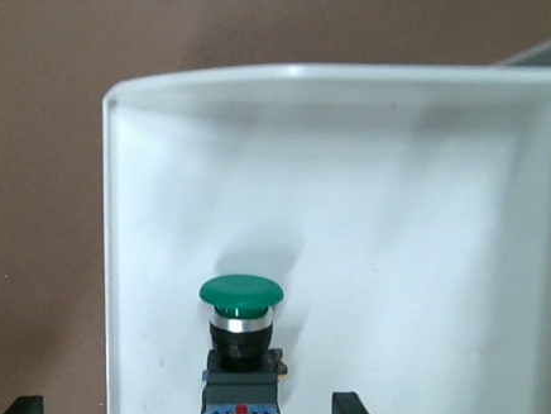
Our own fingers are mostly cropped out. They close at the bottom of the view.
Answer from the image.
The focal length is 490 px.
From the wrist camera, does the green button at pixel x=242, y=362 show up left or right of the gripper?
Going by the photo, right.
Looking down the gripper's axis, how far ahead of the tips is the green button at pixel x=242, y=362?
It's 5.4 cm.
